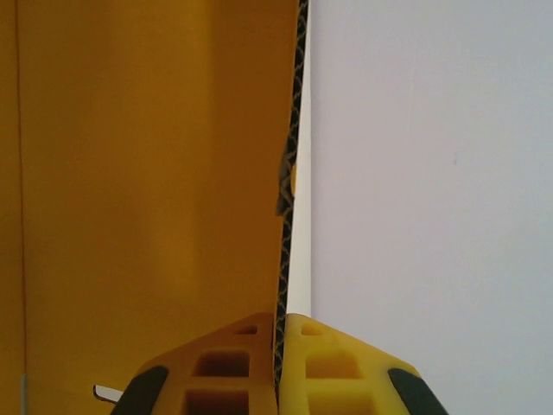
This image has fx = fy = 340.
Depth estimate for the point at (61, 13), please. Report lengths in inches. 4.8
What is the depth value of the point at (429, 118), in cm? 38.1
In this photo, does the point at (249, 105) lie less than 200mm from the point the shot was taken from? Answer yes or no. Yes
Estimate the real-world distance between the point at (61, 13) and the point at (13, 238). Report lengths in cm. 8.6
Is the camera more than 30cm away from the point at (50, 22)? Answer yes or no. No
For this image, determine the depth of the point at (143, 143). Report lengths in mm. 123
